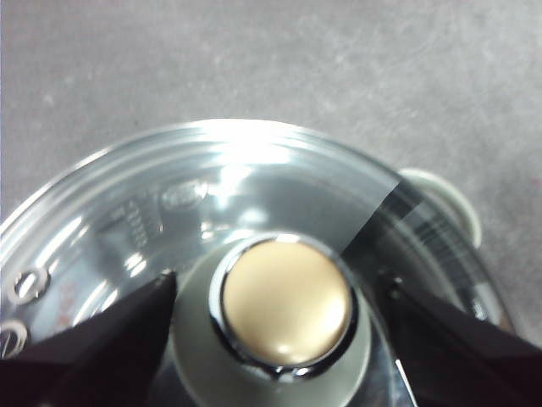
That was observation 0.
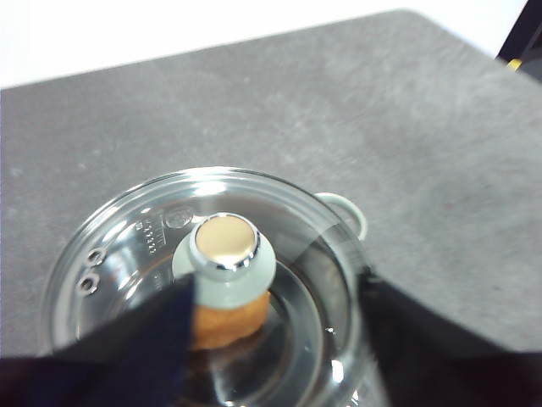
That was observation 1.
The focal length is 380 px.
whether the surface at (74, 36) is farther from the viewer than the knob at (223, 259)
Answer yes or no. yes
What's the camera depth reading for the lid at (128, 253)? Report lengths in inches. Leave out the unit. 12.8
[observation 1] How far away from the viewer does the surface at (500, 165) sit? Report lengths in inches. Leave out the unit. 24.7
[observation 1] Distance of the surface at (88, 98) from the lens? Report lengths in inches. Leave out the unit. 24.7
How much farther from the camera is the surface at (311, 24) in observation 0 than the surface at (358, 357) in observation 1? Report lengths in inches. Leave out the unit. 9.8
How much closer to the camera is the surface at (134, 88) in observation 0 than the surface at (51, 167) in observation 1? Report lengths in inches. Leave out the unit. 4.6
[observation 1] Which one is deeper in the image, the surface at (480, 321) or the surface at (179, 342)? surface at (480, 321)
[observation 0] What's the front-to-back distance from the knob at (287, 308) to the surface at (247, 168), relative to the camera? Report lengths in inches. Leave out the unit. 4.4
